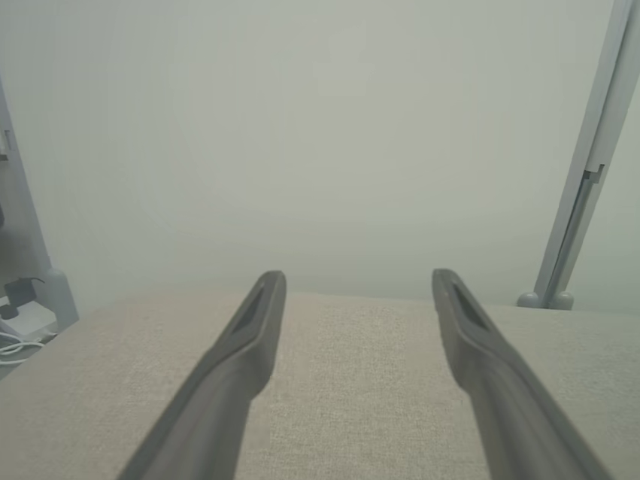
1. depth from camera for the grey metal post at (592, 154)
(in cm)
Estimated at 60.0 centimetres.
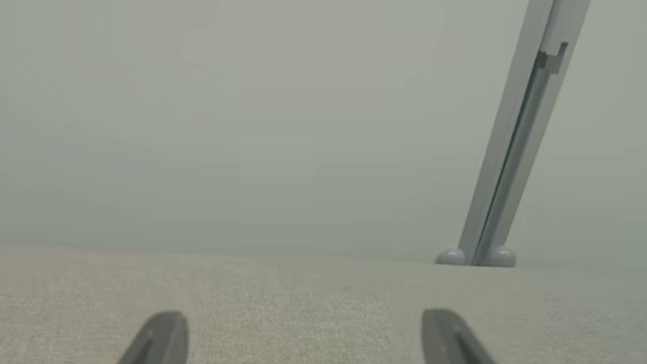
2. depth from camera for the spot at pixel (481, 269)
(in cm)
Estimated at 45.5 centimetres.
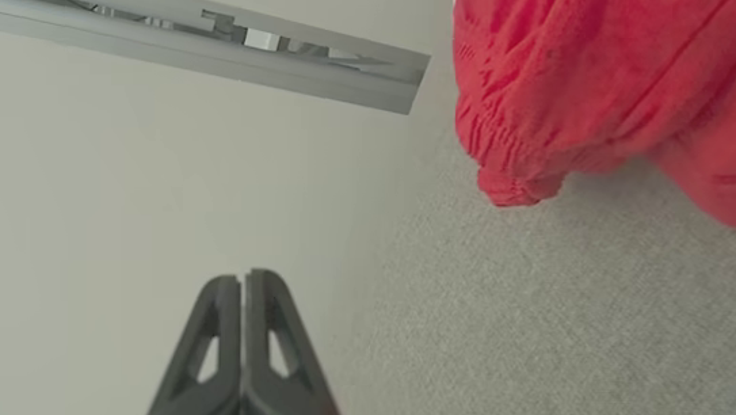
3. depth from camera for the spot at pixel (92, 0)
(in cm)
Estimated at 66.0 centimetres.
